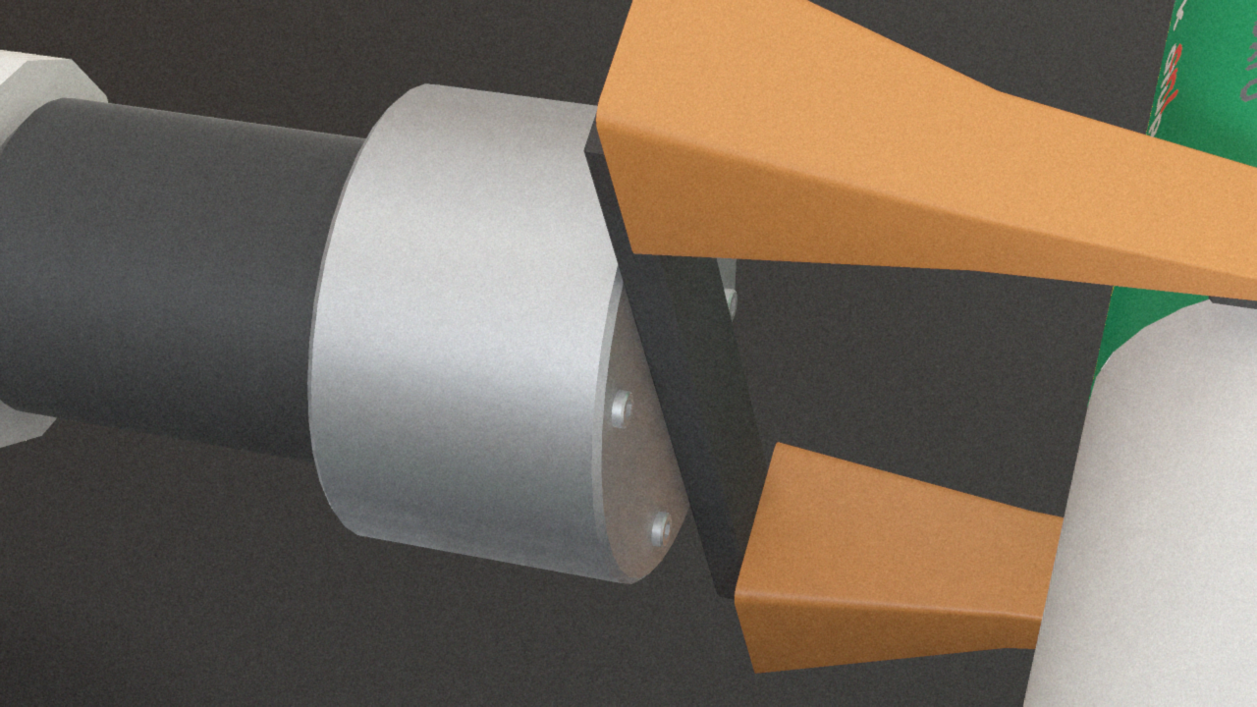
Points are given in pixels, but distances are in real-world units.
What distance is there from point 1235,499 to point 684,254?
0.070 metres

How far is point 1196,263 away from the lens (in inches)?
11.73

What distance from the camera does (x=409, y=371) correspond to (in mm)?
342

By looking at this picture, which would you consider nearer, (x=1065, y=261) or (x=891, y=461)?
(x=1065, y=261)

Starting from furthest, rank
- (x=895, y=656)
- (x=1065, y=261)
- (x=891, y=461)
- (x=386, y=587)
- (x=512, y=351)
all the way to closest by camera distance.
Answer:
(x=891, y=461), (x=386, y=587), (x=895, y=656), (x=512, y=351), (x=1065, y=261)

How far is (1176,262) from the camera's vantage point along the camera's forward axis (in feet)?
0.978

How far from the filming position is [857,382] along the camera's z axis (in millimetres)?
524

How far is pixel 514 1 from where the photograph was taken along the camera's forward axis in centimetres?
65.4

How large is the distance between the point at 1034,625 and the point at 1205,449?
3.48 inches

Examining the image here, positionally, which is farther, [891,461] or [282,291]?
[891,461]

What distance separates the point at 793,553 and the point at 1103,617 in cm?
9.8

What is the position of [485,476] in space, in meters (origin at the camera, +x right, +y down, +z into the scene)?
(-0.019, 0.016, 0.345)

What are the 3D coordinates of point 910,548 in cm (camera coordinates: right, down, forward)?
(4.2, 2.9, 39.6)

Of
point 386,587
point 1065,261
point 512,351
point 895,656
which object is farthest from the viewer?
point 386,587

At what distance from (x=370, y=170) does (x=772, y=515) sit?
0.091 metres

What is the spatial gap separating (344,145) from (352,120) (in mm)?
238

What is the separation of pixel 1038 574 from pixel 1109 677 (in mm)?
92

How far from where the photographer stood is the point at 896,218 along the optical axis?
0.990 ft

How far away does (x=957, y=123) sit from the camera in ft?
0.998

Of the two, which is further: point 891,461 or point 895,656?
point 891,461

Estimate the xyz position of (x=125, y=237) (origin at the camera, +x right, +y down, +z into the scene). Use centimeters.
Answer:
(-6.9, -1.6, 36.3)

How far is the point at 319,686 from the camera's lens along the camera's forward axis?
450 millimetres

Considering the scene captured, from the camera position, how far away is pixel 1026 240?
0.301m
